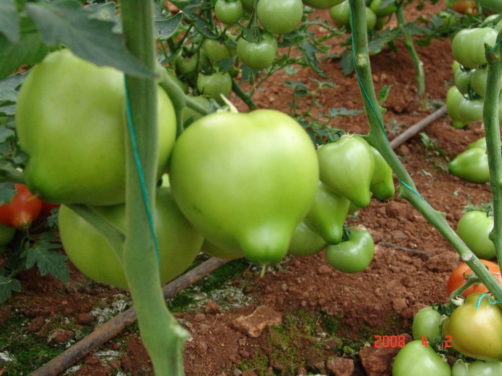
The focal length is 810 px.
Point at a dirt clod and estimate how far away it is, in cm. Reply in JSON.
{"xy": [257, 321], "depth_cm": 81.0}
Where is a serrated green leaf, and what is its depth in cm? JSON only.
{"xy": [48, 260], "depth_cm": 73.5}
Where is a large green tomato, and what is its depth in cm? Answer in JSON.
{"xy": [80, 131], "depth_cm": 38.2}
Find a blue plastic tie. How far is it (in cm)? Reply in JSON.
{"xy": [139, 167], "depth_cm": 37.5}
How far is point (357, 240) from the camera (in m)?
0.759
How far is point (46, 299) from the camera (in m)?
0.837
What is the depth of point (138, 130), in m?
0.373
